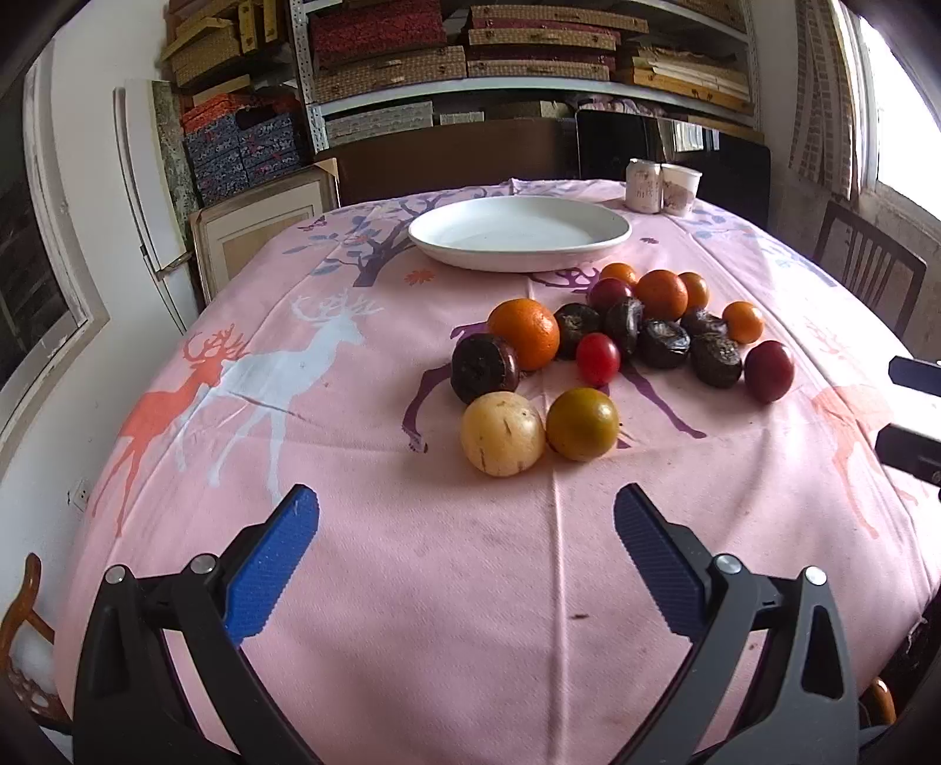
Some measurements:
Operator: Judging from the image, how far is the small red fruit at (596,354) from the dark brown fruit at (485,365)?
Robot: Around 6.9 cm.
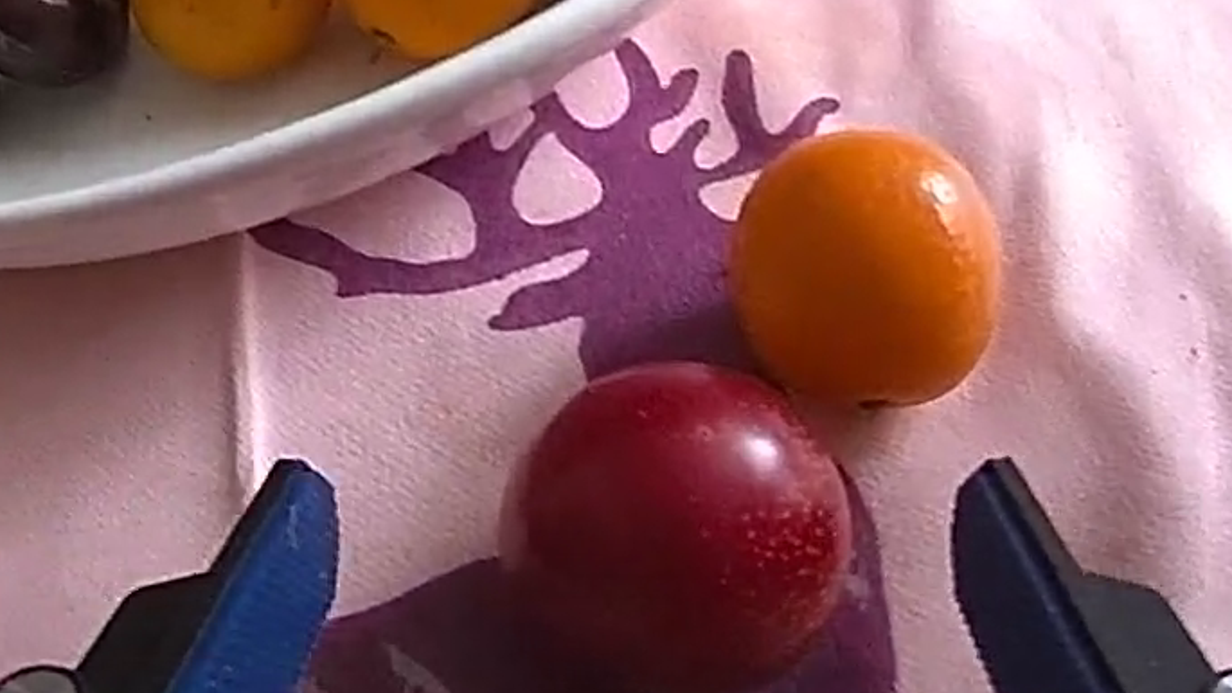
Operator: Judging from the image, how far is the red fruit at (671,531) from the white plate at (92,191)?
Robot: Around 8.3 cm.
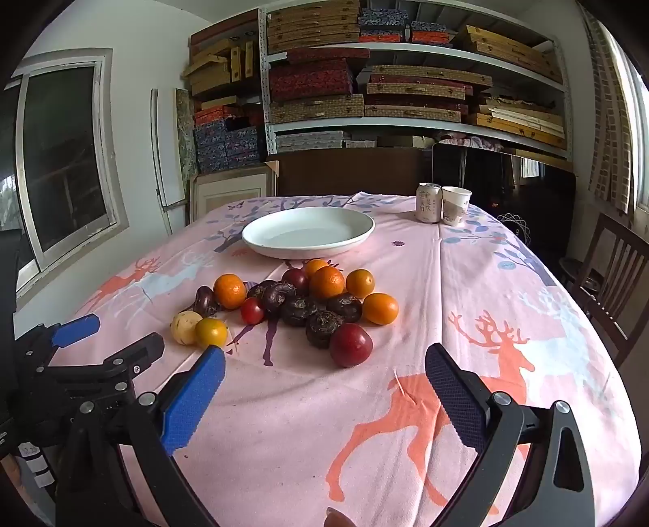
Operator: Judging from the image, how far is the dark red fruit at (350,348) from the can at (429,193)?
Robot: Around 45.3 cm.
